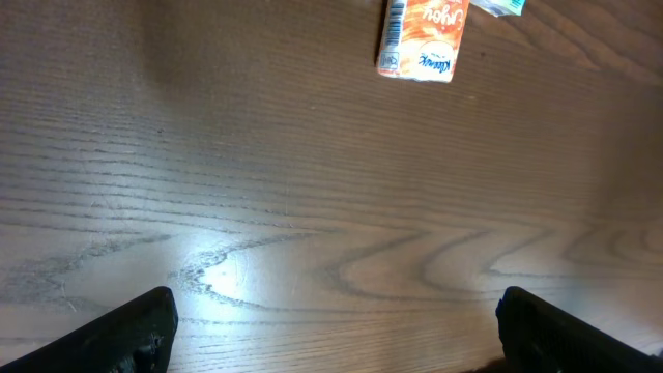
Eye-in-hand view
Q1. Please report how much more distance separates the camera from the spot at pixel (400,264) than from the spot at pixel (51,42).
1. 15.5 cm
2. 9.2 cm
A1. 1. 15.5 cm

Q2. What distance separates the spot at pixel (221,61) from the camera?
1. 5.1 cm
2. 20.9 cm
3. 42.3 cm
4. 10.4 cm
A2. 2. 20.9 cm

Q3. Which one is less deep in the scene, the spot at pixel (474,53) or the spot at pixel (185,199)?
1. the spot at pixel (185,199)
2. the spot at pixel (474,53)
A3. 1. the spot at pixel (185,199)

